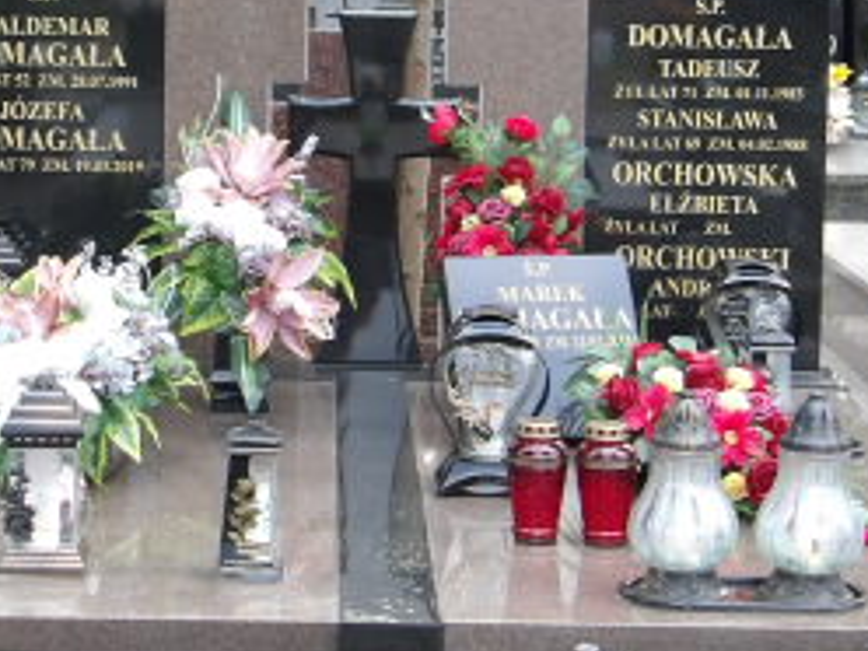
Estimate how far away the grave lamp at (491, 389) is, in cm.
432.6
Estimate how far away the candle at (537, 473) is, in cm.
399.5
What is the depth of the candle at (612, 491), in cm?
399.3
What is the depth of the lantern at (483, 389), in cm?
432.6
